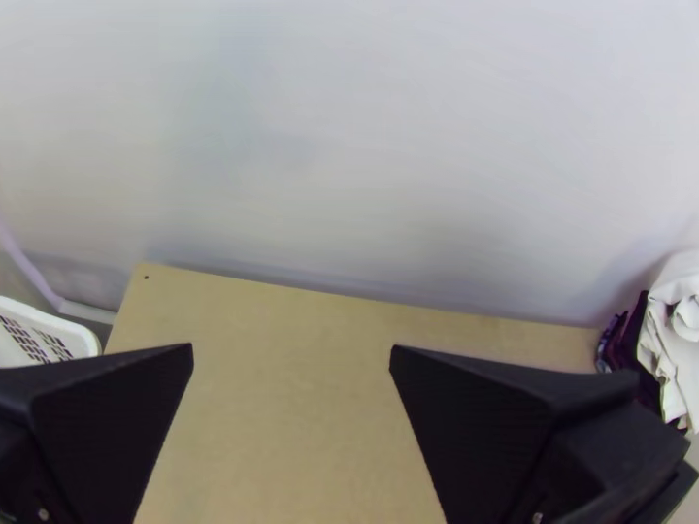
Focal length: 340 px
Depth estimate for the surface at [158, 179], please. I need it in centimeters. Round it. 39 cm.
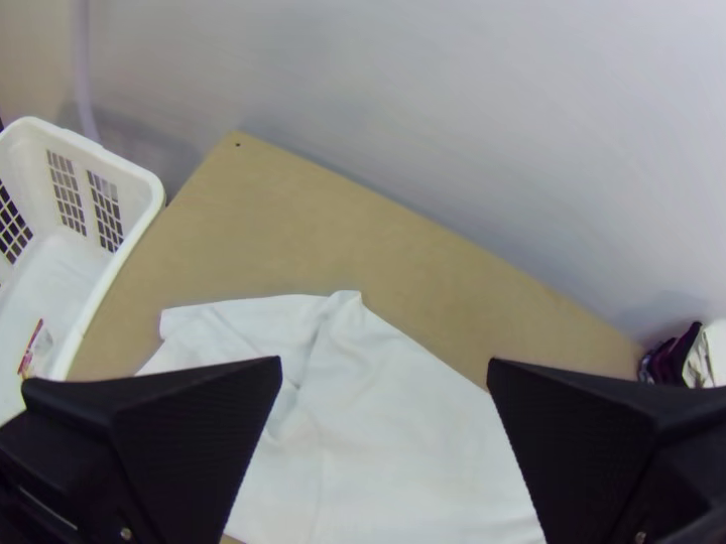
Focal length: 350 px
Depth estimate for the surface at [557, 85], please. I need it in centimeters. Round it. 34 cm.
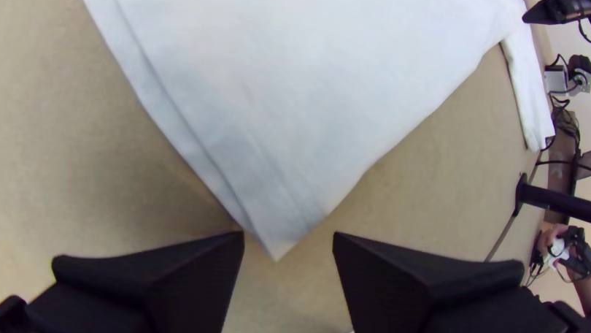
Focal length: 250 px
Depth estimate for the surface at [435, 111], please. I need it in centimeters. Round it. 16 cm.
